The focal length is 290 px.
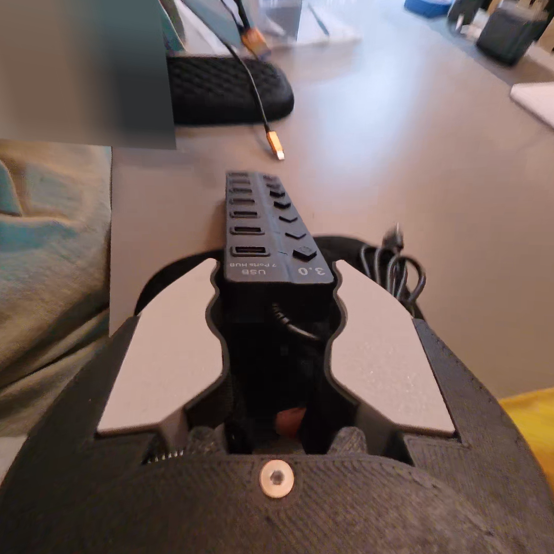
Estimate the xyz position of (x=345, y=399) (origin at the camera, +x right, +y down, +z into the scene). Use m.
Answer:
(0.016, 0.029, 0.068)

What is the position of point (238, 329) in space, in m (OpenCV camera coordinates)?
(-0.021, 0.029, 0.156)

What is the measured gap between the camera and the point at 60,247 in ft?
0.669

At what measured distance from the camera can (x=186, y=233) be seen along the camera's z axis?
23.2cm

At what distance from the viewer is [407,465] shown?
0.056 metres

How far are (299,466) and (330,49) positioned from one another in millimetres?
576

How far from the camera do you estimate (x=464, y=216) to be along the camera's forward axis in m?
0.275

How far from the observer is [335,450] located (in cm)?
5.7

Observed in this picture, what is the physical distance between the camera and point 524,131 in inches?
14.74

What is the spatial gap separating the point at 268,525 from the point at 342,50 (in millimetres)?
590

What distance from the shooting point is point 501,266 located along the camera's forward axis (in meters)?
0.244

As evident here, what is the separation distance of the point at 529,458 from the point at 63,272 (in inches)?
10.04

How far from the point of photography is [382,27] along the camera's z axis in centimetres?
54.1

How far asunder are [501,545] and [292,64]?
513 millimetres

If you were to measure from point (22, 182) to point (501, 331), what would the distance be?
35.4 centimetres

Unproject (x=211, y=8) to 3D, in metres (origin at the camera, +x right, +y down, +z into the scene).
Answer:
(-0.051, -0.206, 0.225)

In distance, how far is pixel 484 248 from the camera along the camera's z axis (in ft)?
0.830

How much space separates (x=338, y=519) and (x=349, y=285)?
2.93 inches
